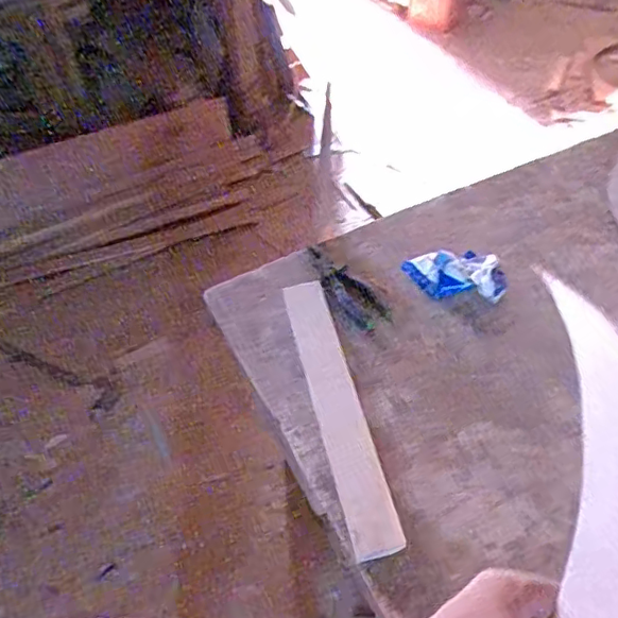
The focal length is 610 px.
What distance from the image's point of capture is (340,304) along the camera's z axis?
2.722ft

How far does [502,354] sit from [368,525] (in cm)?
29.3

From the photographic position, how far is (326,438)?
2.311ft

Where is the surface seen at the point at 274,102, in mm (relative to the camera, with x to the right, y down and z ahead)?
(-132, -791, 2318)

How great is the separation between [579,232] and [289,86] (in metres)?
2.164

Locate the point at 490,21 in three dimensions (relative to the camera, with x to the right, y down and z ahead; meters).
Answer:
(0.776, -1.230, 2.594)

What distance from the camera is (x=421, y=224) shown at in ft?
3.063

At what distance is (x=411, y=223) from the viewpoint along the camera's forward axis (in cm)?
93.9

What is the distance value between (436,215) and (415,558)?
20.45 inches

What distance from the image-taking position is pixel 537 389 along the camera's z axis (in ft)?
2.414

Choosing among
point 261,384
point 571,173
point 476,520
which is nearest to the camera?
point 476,520

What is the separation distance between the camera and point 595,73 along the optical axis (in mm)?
2329

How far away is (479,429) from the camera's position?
711 millimetres

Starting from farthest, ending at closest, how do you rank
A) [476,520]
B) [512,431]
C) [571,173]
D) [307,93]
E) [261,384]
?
[307,93] → [571,173] → [261,384] → [512,431] → [476,520]

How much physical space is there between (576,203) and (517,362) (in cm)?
32.4

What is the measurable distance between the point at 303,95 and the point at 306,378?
1.979 meters

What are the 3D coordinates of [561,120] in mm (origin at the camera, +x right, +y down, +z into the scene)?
(979, -731, 2350)

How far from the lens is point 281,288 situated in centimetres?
84.5

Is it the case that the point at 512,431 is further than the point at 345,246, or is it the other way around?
the point at 345,246

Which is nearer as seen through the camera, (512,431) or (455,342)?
(512,431)

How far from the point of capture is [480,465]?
0.678 m

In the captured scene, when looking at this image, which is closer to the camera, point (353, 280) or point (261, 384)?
point (261, 384)

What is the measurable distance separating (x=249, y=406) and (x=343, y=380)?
12.4cm
